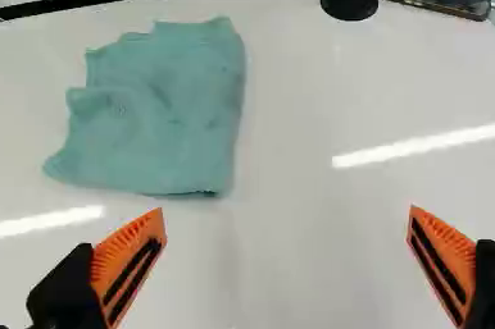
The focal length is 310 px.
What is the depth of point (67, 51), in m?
0.427
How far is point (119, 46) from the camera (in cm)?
41.1
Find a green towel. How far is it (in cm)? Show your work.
Position in the image: (158, 109)
Endpoints: (69, 90), (239, 112)
Span in pixels = sqrt((239 - 69)^2 + (112 - 90)^2) = 171 px
Physical span: about 19.5 cm
Depth = focal length * physical span / span in pixels = 310 * 19.5 / 171 = 35.4 cm
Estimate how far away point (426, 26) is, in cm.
44.9
